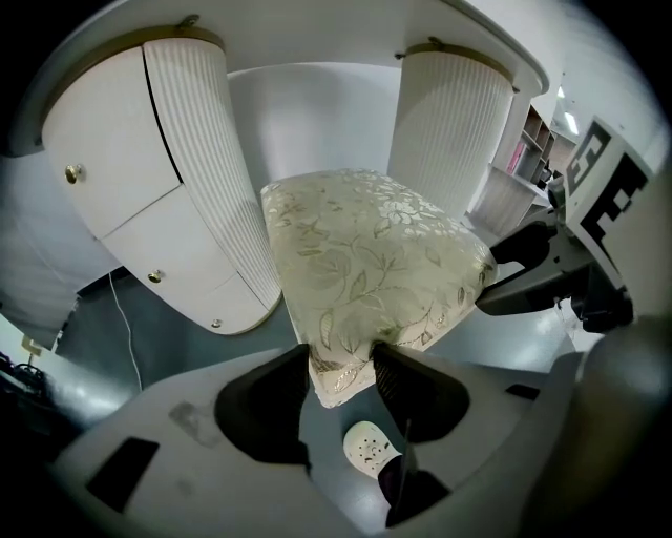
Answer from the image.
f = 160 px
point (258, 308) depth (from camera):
48cm
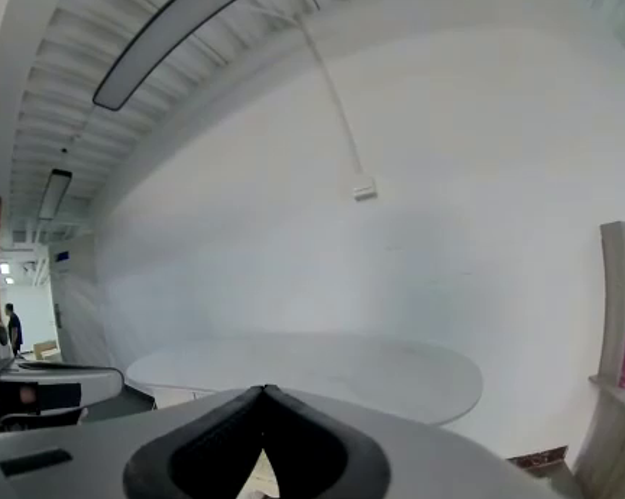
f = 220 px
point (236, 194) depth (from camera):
113cm
